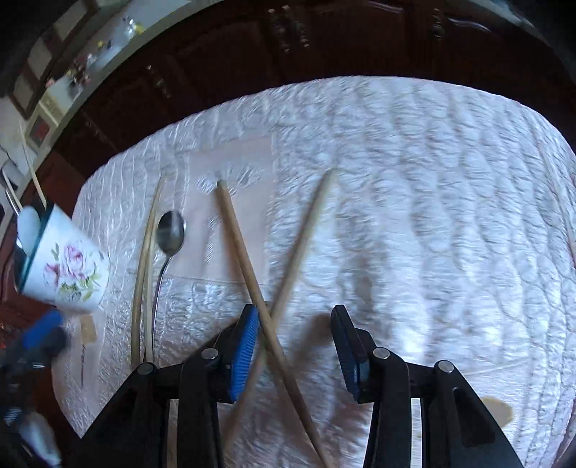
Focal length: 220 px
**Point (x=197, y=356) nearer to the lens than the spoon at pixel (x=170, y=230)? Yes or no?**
yes

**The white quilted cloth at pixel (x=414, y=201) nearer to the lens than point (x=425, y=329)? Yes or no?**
no

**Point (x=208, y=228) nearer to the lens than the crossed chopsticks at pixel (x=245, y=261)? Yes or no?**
no

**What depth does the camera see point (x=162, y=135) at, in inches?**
The depth is 8.3 in.

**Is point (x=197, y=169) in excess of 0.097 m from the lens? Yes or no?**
yes

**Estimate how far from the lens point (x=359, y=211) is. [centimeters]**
Estimated at 15.0 cm.

